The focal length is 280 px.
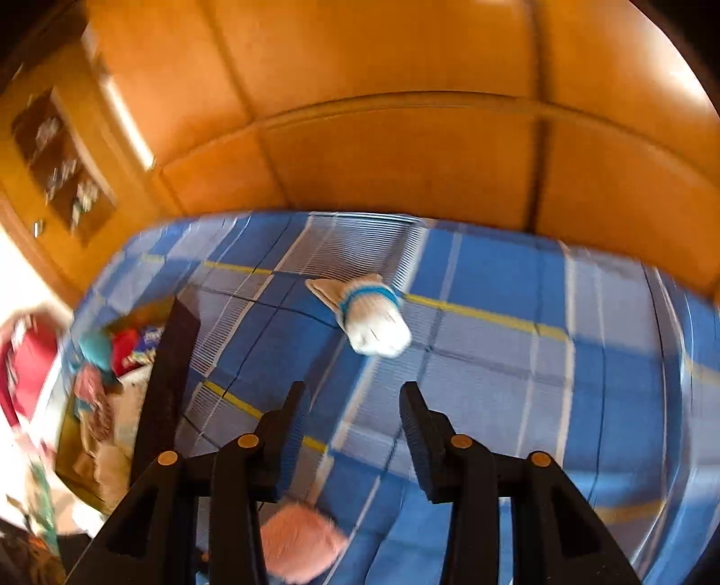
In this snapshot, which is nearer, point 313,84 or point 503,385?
point 503,385

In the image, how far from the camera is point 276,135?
33.4 centimetres

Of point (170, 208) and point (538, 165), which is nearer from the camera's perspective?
point (538, 165)

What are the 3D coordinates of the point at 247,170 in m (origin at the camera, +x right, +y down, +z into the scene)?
(-0.187, -0.254, 0.413)

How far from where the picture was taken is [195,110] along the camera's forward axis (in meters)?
0.320

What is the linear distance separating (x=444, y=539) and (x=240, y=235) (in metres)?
0.467

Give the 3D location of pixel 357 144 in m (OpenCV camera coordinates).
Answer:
(0.005, -0.219, 0.308)

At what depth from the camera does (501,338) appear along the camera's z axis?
0.211 m

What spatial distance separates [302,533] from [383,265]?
0.256 metres

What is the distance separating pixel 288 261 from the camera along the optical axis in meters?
0.336

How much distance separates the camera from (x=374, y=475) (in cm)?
17.2

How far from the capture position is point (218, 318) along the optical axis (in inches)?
12.15

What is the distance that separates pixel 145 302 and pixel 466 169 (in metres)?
0.556

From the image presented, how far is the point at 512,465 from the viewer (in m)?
0.066

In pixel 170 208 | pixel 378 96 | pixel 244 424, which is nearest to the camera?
pixel 244 424

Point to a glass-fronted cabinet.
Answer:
[62, 166]

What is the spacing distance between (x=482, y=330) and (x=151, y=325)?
0.399m

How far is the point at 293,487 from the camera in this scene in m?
0.176
